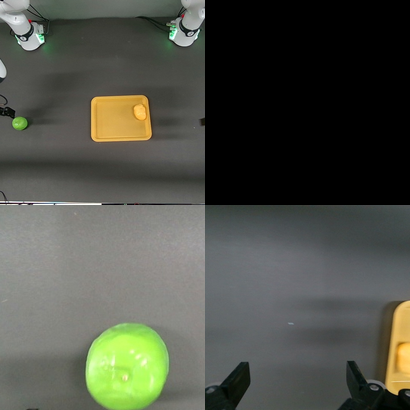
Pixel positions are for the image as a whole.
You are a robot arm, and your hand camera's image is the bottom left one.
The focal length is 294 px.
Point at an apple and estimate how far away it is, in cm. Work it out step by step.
Pixel: (128, 367)
Edges: (85, 367), (168, 367)
Size in the image = 168 - 85 = 83 px
Actual size ≈ 6.8 cm
Depth = focal length × actual size / size in the image = 294 × 6.8 / 83 = 24.1 cm
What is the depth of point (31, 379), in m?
0.300
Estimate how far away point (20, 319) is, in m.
0.295
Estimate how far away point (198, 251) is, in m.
0.291
